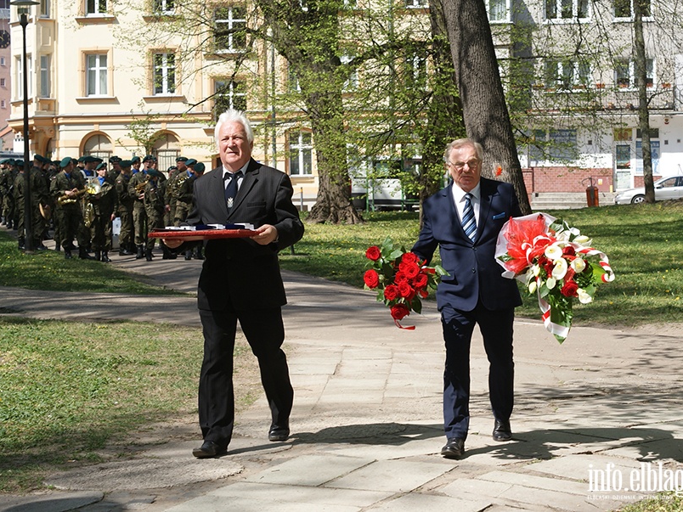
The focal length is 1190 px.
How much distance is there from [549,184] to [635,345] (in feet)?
145

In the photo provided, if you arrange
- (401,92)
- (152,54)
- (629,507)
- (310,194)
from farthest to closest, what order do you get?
(310,194), (152,54), (401,92), (629,507)

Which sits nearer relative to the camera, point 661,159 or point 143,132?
point 143,132

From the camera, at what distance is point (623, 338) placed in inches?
484

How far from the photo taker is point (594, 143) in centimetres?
5524

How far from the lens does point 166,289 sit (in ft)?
57.8

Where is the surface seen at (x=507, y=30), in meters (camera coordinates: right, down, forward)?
(3.66, -4.97, 26.18)

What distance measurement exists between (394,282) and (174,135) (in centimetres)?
4896

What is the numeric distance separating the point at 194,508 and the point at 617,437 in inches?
107

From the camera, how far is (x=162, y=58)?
3868cm

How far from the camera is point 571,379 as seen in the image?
9831 mm

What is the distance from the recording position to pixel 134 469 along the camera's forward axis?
21.4 feet

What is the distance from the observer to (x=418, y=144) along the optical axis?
23955 millimetres

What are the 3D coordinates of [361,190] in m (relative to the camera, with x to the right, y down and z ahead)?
(0.82, -2.69, 48.72)

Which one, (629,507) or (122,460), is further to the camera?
(122,460)

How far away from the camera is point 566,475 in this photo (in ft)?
20.0

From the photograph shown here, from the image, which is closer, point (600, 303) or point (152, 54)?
point (600, 303)

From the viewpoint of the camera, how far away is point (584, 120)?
1076 inches

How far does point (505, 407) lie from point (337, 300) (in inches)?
339

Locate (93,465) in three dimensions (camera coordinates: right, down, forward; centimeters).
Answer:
(-140, 118, 670)

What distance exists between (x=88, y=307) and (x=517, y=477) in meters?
9.41

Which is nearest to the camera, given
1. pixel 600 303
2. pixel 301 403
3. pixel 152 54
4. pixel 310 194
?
pixel 301 403

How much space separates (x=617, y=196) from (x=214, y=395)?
4570 centimetres
